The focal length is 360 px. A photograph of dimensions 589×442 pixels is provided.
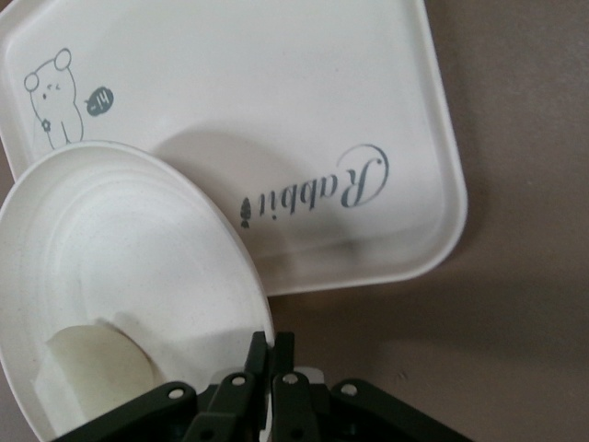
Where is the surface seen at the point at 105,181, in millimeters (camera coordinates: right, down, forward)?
(-100, -21, 185)

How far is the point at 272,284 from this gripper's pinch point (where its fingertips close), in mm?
45

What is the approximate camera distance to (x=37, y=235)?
0.21 m

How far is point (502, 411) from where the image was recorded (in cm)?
16.3

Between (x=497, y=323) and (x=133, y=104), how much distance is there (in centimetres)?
23.6

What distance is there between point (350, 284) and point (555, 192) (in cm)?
9.5

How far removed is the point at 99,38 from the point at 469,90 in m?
0.22

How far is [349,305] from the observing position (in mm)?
186

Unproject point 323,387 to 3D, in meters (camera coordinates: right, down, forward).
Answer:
(0.009, 0.056, 0.120)

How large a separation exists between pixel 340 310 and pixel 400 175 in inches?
3.04

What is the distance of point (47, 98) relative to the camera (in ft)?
0.85

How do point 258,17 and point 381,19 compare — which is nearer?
point 381,19

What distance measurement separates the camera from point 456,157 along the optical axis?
0.15m

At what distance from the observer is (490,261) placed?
0.15 m

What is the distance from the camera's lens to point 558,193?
0.456 feet

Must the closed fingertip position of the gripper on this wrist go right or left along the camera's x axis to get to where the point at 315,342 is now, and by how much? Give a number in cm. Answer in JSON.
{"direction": "right", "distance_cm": 2.1}

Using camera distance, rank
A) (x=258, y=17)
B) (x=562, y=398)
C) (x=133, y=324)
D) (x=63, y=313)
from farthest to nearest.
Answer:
(x=63, y=313) → (x=133, y=324) → (x=258, y=17) → (x=562, y=398)

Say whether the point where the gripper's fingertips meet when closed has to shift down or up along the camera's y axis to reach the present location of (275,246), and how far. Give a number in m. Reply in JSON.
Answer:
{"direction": "up", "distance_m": 0.047}

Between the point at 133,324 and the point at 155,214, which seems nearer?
the point at 155,214

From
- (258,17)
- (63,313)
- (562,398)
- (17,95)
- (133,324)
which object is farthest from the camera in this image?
(17,95)

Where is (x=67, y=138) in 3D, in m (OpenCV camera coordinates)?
(-0.167, -0.061, 0.257)

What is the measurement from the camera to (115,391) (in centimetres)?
17.2

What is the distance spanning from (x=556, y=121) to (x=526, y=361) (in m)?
0.10

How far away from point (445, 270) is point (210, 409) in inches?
4.56

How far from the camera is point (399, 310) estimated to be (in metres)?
0.17

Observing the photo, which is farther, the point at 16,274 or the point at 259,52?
the point at 16,274

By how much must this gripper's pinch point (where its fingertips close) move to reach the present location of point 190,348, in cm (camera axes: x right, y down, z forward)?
(-4.5, 0.6, 2.3)
